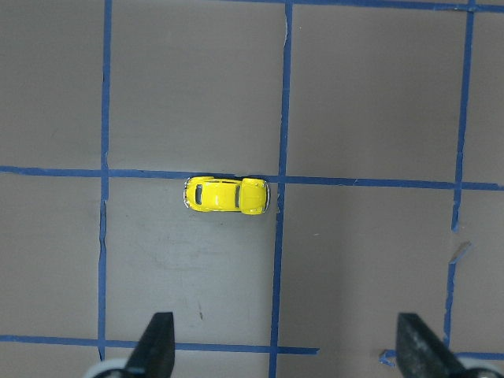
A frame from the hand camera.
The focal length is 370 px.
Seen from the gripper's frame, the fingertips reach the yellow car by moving 7.4 centimetres to the left, 2.0 centimetres up and 30.4 centimetres forward.
